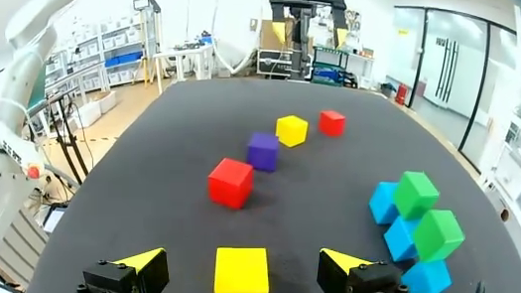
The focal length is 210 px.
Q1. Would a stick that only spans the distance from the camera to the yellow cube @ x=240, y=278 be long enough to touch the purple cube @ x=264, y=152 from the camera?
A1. no

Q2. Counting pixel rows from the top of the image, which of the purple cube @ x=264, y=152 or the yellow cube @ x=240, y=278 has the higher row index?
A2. the yellow cube

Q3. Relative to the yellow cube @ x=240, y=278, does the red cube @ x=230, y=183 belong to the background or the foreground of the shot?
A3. the background

